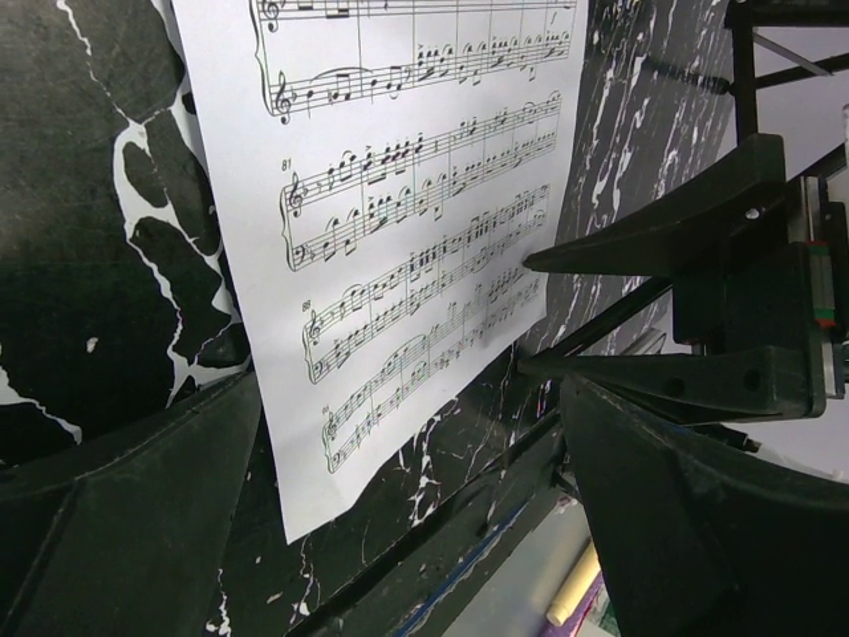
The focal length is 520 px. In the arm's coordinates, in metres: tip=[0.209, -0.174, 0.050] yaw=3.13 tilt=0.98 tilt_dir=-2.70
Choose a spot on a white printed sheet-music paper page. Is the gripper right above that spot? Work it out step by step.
White printed sheet-music paper page: at (388, 138)
Where the gripper would land: (318, 345)
Offset right in the picture ≈ 0.035 m
Offset up in the picture ≈ 0.059 m
Picture right, in the arm's axes = (cos(yaw), sin(yaw)) = (cos(3.13), sin(3.13)) = (-1.000, 0.012)
Picture up, in the arm's axes = (-sin(yaw), cos(yaw)) = (-0.012, -1.000)
Move = offset right × picture right + offset up × picture up = 0.035 × (-1.000, 0.012) + 0.059 × (-0.012, -1.000) = (-0.036, -0.059) m
Goal = tip + move = (0.209, -0.174) + (-0.036, -0.059) = (0.173, -0.233) m
Distance to move = √((-0.036)² + (-0.059)²) = 0.069 m
Lined up (within 0.02 m)? 0.069 ≥ 0.02, so no
